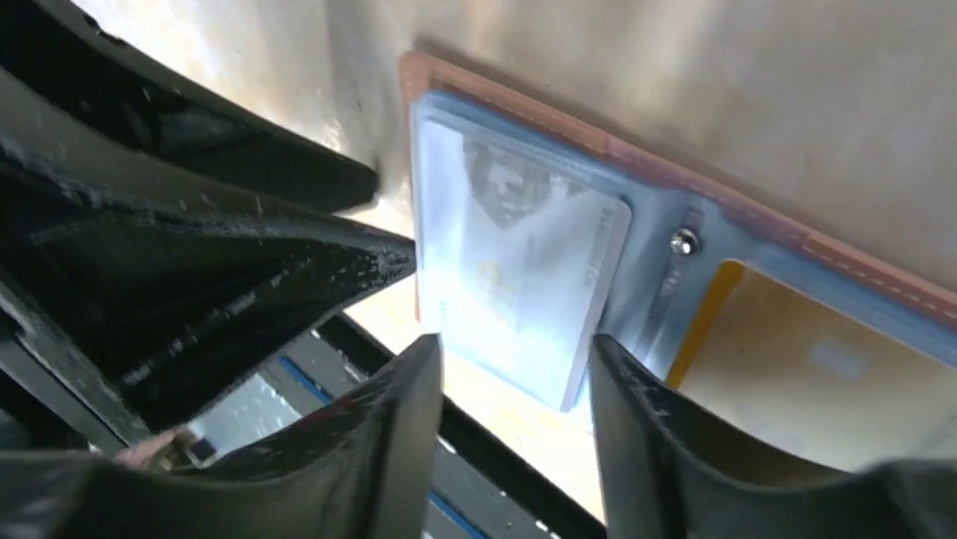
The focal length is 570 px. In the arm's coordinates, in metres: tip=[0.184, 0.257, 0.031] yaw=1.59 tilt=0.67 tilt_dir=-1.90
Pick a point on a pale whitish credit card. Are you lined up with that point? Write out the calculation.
Pale whitish credit card: at (520, 231)
Spot straight below the gripper: (539, 321)
Offset right in the picture ≈ -0.005 m
Offset up in the picture ≈ 0.028 m
Picture right, in the arm's axes = (cos(yaw), sin(yaw)) = (cos(1.59), sin(1.59)) = (-0.019, 1.000)
Picture up, in the arm's axes = (-sin(yaw), cos(yaw)) = (-1.000, -0.019)
Move = offset right × picture right + offset up × picture up = -0.005 × (-0.019, 1.000) + 0.028 × (-1.000, -0.019) = (-0.028, -0.006) m
Target = tip + move = (0.184, 0.257) + (-0.028, -0.006) = (0.156, 0.251) m
Distance to move = √((-0.028)² + (-0.006)²) = 0.029 m
Lined up (within 0.02 m)? 0.029 ≥ 0.02, so no
